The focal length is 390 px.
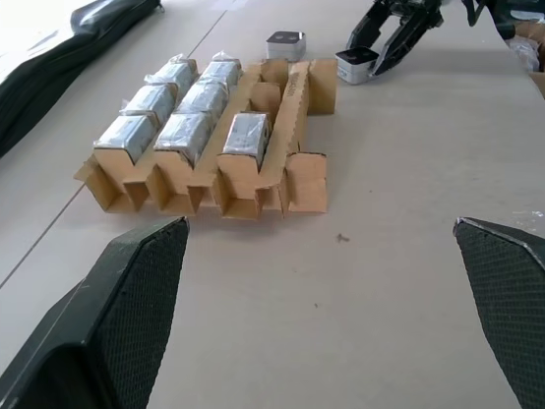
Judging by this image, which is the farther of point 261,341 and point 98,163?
point 98,163

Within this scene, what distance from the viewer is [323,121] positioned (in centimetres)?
35.0

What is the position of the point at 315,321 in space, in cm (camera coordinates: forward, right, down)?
(20.1, 2.2, 6.1)

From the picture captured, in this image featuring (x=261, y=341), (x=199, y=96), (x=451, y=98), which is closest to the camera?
(x=261, y=341)

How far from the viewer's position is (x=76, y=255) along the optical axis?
251 mm

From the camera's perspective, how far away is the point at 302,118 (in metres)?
0.311

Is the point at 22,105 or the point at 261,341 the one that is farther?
the point at 22,105

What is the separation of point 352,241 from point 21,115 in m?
0.333

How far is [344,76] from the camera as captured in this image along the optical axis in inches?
15.68

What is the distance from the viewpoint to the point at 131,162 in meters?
0.267

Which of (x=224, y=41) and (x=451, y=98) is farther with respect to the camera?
(x=224, y=41)

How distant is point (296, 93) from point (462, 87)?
0.585ft

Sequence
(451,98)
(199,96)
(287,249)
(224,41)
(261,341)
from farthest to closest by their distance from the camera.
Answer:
(224,41)
(451,98)
(199,96)
(287,249)
(261,341)

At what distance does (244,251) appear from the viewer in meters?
0.243

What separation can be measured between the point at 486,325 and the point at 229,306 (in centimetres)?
14.8

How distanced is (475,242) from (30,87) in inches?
17.09

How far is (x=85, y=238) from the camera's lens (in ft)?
0.861

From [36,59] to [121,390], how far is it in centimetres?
44.5

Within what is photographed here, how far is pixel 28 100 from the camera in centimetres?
38.3

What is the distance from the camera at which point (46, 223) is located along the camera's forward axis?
27.7 cm

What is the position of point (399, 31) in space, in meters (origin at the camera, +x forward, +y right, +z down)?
(0.365, 0.122, -0.166)

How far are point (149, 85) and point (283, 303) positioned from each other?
222 mm

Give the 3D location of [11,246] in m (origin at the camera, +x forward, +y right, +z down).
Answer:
(0.262, -0.174, 0.028)
